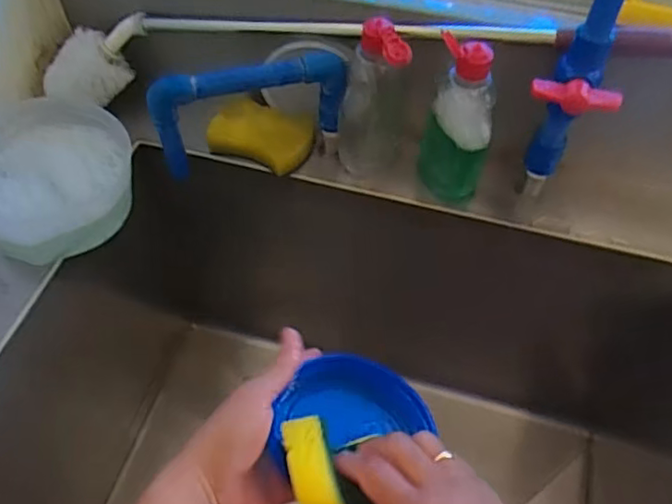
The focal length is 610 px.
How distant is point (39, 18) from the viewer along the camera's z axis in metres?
0.64

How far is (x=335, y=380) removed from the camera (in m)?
0.47

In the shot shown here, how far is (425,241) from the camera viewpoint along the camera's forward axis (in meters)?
0.90

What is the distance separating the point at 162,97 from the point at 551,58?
33.6 cm

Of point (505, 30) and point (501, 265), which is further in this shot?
point (501, 265)

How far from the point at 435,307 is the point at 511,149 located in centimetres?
39.9

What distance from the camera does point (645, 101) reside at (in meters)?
0.63

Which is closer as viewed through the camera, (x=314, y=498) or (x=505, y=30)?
(x=314, y=498)

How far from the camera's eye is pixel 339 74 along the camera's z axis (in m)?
0.55

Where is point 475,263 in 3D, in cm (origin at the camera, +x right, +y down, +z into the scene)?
(20.4, 1.7, 90.6)

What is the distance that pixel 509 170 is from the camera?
622 mm

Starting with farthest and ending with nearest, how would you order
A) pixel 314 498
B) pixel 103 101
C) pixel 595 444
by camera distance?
1. pixel 595 444
2. pixel 103 101
3. pixel 314 498

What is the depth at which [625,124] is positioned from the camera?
0.63 m

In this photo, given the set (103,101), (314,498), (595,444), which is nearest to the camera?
(314,498)

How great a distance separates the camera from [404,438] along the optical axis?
40.4 cm

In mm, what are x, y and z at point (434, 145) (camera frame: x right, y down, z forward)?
(94, -103, 594)

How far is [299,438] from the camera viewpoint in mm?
398

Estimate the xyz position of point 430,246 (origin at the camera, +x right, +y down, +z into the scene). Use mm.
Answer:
(138, -9, 902)

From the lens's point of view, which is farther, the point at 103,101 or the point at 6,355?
the point at 103,101

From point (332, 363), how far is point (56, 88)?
16.38 inches

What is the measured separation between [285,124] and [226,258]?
1.016ft

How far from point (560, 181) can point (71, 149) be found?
49.5 centimetres

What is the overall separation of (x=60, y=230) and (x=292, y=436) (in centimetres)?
27.9
